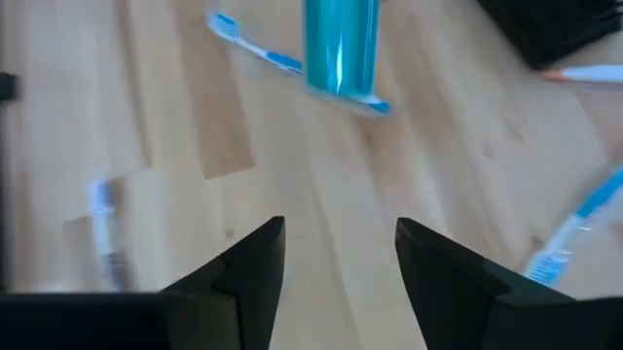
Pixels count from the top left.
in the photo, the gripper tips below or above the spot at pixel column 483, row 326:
above
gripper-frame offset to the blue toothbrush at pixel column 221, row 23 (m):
left 0.093; up 0.086; forward 0.215
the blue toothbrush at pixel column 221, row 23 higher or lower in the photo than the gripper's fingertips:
higher
